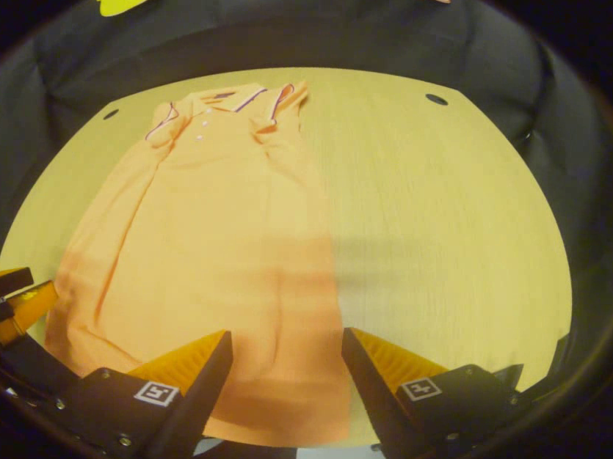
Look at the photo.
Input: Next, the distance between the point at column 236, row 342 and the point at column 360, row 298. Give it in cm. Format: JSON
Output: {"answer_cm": 10.6}
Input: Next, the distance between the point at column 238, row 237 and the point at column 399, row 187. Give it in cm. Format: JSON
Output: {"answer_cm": 18.0}
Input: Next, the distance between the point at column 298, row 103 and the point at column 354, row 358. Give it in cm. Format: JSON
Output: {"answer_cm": 39.0}
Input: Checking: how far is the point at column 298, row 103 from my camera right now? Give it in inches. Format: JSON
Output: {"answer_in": 13.2}
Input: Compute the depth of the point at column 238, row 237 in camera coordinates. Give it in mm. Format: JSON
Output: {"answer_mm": 210}
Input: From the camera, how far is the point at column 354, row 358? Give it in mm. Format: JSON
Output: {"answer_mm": 123}
